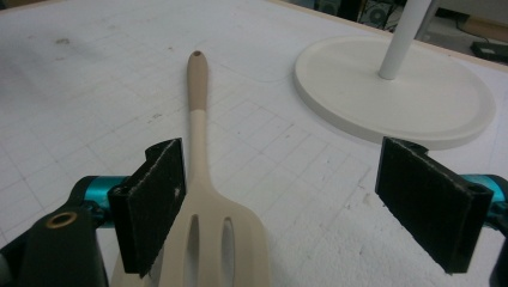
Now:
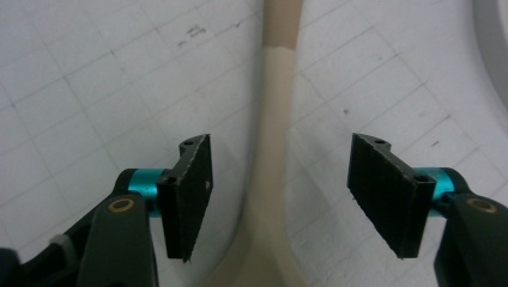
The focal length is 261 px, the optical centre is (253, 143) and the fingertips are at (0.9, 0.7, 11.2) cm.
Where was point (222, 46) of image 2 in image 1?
[170, 119]
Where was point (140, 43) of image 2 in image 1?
[128, 125]
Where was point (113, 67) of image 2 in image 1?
[113, 137]
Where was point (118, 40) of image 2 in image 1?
[115, 125]
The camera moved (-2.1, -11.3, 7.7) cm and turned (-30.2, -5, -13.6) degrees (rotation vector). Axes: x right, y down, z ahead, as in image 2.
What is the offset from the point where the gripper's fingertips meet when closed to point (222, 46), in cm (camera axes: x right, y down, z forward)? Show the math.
Same point in image 1: (170, 119)
Lens distortion: small
Without the rotation = (170, 119) rotated by (30.2, 5, 13.6) degrees = (206, -61)
Shift in y = -61 - 46 = -107 px
Pixels from centre = -61 - 143 = -204 px
Depth = (focal length * move down - pixels from centre * move ahead) / shift = (261 * (-11.3) - (-204) * 7.7) / (-107) = (-2949.3 - (-1570.8)) / (-107) = -1378.5 / (-107) = 12.9 cm
Right of the camera = (x - centre x) * depth / focal length = (222 - 253) * 12.9 / 261 = -1.5 cm
Down from the camera = (y - centre y) * depth / focal length = (46 - 143) * 12.9 / 261 = -4.8 cm
Offset = (right, down, depth) - fingertips = (-1.5, -4.8, 12.9) - (0.9, 0.7, 11.2) = (-2.4, -5.5, 1.7) cm
Between the fingers? no
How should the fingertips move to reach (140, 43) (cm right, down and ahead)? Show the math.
Same point in image 1: (128, 125)
Lens distortion: small
Without the rotation = (128, 125) rotated by (30.2, 5, 13.6) degrees = (157, -64)
Shift in y = -64 - 43 = -107 px
Pixels from centre = -64 - 143 = -207 px
Depth = (focal length * move down - pixels from centre * move ahead) / shift = (261 * (-11.3) - (-207) * 7.7) / (-107) = (-2949.3 - (-1593.9)) / (-107) = -1355.4 / (-107) = 12.7 cm
Right of the camera = (x - centre x) * depth / focal length = (140 - 253) * 12.7 / 261 = -5.5 cm
Down from the camera = (y - centre y) * depth / focal length = (43 - 143) * 12.7 / 261 = -4.9 cm
Offset = (right, down, depth) - fingertips = (-5.5, -4.9, 12.7) - (0.9, 0.7, 11.2) = (-6.4, -5.6, 1.5) cm
Between the fingers? no
